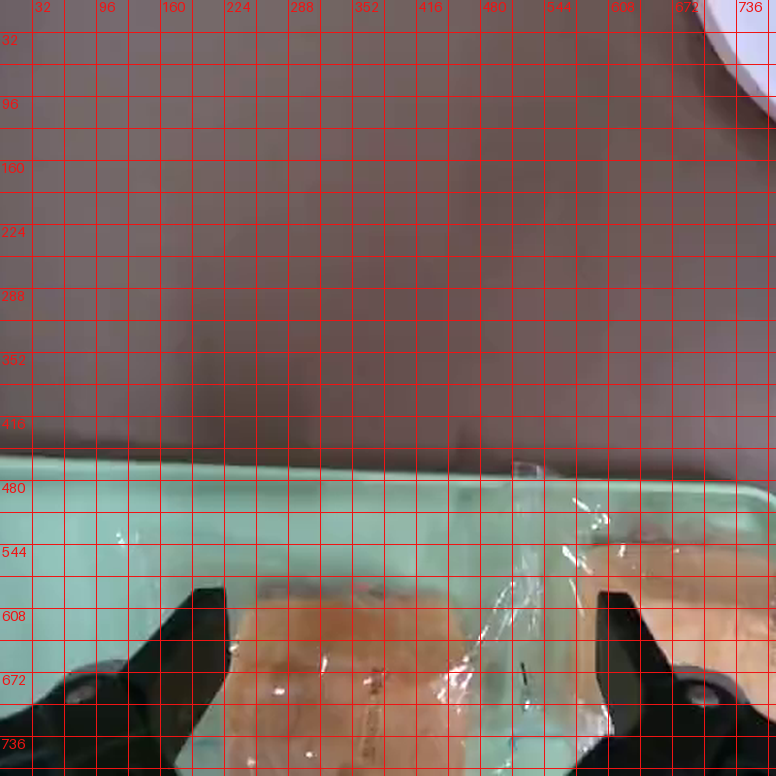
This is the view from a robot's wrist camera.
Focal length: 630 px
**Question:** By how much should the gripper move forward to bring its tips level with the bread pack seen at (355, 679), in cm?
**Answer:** 1.6

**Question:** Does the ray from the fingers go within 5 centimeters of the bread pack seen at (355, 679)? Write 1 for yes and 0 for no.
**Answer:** 1

